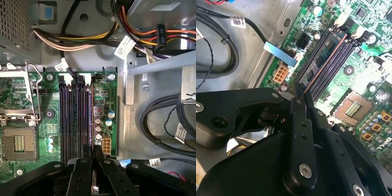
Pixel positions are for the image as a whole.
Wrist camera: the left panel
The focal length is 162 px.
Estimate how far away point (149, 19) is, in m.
0.151
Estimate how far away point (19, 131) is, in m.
0.192
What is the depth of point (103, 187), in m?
0.101
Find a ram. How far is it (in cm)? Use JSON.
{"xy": [92, 122], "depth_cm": 18.5}
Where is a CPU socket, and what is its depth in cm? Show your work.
Location: (17, 143)
Endpoints: (2, 144), (36, 144)
Span in the image = 36 - 2 = 34 px
Real span ≈ 4.0 cm
Depth = focal length × real span / span in the image = 162 × 4.0 / 34 = 19.1 cm
